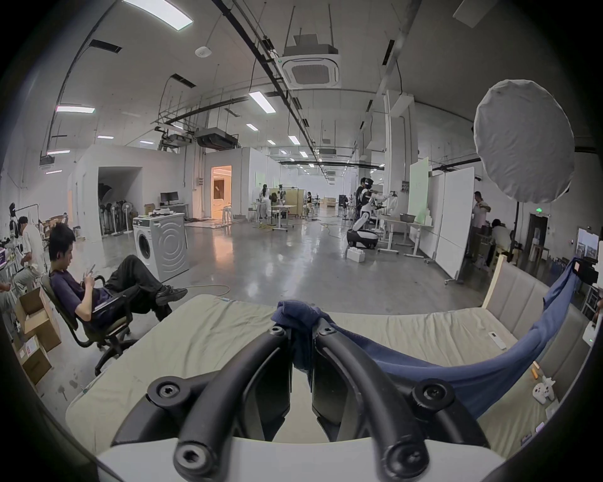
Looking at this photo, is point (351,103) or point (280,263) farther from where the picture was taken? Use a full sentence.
As for point (351,103) and point (280,263), the farther away is point (351,103).

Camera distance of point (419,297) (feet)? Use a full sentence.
Measured from the camera, point (419,297) is 6.1 ft away.

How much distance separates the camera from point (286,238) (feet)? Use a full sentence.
The range from the camera to point (286,238) is 14.8 ft.

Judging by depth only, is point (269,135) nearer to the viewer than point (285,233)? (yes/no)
no

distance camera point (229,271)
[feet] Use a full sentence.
Point (229,271) has a depth from the camera of 8.2 ft.

